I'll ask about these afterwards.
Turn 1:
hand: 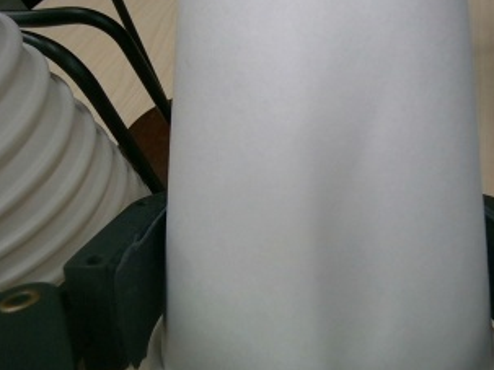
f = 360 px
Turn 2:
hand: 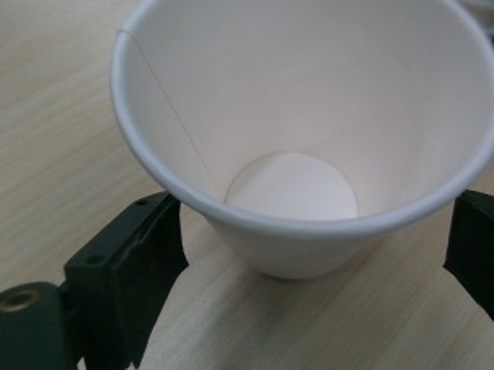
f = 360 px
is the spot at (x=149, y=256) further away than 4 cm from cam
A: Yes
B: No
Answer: A
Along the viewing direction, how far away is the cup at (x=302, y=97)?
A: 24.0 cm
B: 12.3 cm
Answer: B
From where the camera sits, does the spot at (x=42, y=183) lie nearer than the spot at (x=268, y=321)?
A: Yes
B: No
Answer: B
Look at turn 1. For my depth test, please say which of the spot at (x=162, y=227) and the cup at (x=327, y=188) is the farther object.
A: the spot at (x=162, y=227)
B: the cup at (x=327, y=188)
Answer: A
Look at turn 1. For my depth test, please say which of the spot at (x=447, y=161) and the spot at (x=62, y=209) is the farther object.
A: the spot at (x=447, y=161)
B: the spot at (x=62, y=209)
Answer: B
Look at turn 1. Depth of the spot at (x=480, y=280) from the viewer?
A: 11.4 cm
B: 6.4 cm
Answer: B
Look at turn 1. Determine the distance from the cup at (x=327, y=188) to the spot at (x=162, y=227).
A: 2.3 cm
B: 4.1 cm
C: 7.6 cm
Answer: B
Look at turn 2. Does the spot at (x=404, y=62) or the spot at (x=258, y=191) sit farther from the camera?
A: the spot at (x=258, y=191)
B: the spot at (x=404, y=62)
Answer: A
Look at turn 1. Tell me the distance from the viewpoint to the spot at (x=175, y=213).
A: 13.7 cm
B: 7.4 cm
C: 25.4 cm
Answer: B
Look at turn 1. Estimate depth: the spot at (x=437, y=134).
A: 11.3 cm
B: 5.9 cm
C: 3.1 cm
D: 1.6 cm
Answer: B
